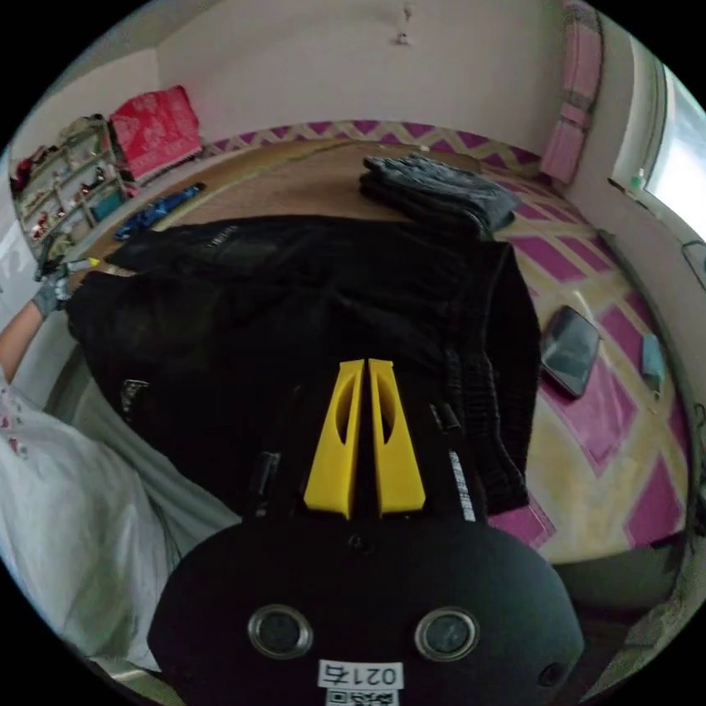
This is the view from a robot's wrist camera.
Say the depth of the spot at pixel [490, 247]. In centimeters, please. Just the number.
36.3
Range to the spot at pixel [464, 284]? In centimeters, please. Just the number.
32.8
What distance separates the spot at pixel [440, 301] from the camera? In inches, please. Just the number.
12.3
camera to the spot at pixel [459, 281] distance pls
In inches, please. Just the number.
13.1
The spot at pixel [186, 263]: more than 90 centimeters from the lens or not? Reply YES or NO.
NO
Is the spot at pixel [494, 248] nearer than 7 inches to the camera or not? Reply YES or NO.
NO
